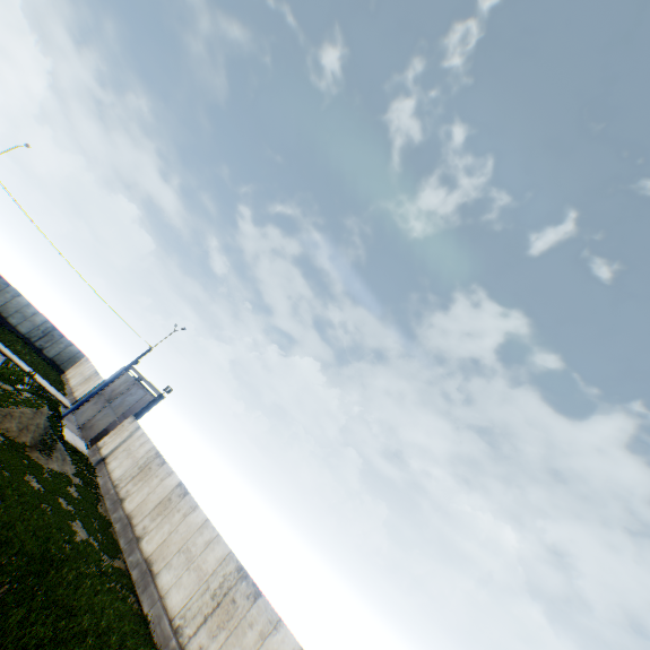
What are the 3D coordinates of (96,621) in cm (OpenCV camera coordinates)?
(-698, 907, 1084)

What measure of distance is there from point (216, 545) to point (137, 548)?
4.63 meters

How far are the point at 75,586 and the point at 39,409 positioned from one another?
10615 millimetres

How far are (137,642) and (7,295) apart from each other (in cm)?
4179

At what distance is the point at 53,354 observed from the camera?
42.7 m

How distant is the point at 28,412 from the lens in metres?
18.5

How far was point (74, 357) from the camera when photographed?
44.1m

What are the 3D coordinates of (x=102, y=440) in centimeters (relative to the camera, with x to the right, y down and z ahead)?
(-1619, 847, 2624)

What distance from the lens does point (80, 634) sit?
377 inches

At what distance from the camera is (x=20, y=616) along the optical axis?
27.7ft

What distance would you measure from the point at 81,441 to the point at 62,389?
1419cm

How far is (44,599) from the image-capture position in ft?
33.0

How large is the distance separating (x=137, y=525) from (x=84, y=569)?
5511 mm

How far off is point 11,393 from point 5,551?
11.0 meters

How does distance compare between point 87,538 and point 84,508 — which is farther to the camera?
point 84,508

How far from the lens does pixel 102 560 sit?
546 inches

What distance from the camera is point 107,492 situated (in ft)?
68.6

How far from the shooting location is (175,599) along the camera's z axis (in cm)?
1368

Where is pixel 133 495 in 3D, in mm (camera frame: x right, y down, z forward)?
(-10508, 9444, 19717)

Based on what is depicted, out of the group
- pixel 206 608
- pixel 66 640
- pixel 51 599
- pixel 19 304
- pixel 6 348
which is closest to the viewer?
pixel 66 640

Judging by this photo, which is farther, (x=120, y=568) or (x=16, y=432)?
(x=16, y=432)

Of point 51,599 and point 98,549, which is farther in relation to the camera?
point 98,549

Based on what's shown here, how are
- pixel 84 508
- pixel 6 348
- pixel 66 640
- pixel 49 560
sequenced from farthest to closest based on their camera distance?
pixel 6 348 → pixel 84 508 → pixel 49 560 → pixel 66 640
